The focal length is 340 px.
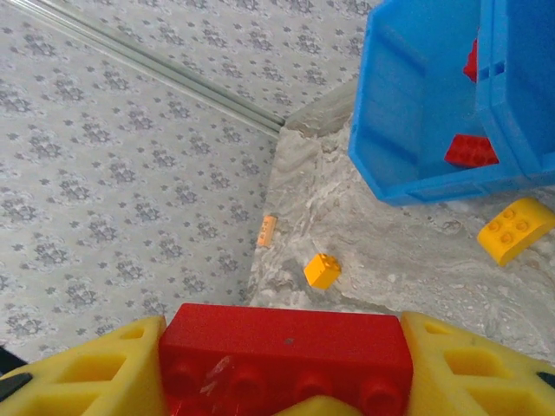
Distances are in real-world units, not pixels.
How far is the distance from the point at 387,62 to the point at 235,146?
442 millimetres

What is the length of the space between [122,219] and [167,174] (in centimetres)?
12.7

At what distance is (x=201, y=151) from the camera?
74.6 cm

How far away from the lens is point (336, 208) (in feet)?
1.78

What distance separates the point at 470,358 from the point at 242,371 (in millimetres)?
47

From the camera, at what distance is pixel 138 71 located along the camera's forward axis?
0.69 meters

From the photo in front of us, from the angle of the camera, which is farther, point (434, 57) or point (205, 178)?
point (205, 178)

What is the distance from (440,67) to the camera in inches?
17.55

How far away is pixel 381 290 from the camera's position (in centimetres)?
42.1

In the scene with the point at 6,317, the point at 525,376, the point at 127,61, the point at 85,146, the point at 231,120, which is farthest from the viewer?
the point at 231,120

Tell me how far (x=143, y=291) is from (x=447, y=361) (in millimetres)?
658

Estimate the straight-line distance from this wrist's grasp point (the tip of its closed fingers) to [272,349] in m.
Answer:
0.02

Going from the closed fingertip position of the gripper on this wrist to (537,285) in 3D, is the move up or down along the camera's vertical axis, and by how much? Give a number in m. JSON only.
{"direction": "down", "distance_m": 0.031}

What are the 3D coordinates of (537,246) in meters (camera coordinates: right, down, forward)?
(0.230, 0.034, 0.298)

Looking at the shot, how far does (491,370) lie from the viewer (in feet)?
0.21

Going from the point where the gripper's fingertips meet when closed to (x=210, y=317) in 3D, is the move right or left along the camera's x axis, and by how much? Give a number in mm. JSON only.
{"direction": "left", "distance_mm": 18}

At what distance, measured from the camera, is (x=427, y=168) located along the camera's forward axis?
416 mm

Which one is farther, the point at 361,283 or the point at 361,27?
the point at 361,27

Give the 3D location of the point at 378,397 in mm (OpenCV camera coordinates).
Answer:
(21, 39, 69)

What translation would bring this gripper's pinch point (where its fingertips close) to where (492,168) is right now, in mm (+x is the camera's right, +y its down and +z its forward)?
(186, -70, 201)

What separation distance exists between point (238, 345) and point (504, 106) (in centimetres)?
26.8

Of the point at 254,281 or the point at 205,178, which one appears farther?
the point at 205,178

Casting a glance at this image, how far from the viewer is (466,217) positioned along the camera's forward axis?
36.0cm

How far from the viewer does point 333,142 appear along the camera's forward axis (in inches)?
23.85

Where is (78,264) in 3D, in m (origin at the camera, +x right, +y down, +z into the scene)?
(-0.352, 0.099, 0.590)

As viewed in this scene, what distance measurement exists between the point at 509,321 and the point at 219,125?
658 millimetres

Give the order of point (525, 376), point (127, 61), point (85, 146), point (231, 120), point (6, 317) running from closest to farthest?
point (525, 376) < point (6, 317) < point (85, 146) < point (127, 61) < point (231, 120)
